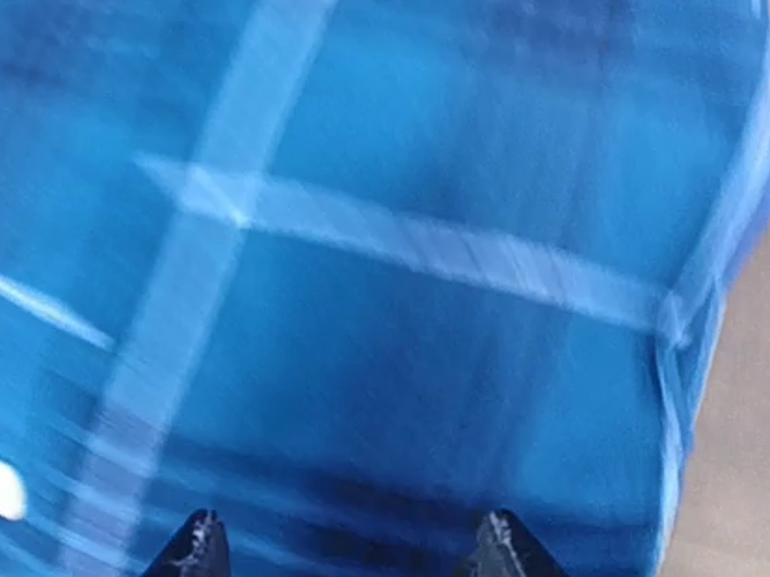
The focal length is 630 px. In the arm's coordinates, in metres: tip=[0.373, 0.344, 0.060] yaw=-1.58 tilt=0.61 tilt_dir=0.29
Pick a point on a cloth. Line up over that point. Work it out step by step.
Cloth: at (289, 157)
Spot straight below the gripper: (379, 501)
Gap right in the picture ≈ -0.018 m
Gap up in the picture ≈ 0.071 m
Picture right, in the arm's axes = (cos(yaw), sin(yaw)) = (cos(-1.58), sin(-1.58)) = (-0.009, -1.000)
Picture up, in the arm's axes = (-sin(yaw), cos(yaw)) = (1.000, -0.009)
Move = gap right * picture right + gap up * picture up = -0.018 * (-0.009, -1.000) + 0.071 * (1.000, -0.009) = (0.071, 0.017) m
Target = tip + move = (0.373, 0.344) + (0.071, 0.017) = (0.444, 0.361) m
Length of the move = sqrt(0.071^2 + 0.017^2) = 0.073 m
Lined up to begin with (within 0.02 m)? 0.073 >= 0.02, so no
